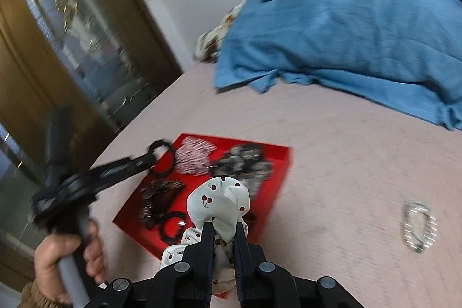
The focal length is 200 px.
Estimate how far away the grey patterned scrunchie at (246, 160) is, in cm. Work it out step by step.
Physical size ≈ 7.8 cm
Edges: (223, 154), (269, 177)
Apparent size = √((269 − 223)² + (177 − 154)²) = 51 px
Distance = focal length × physical size ÷ apparent size = 200 × 7.8 ÷ 51 = 30.6 cm
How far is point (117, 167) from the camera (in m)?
0.175
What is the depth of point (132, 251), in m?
0.305
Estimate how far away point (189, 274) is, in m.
0.077
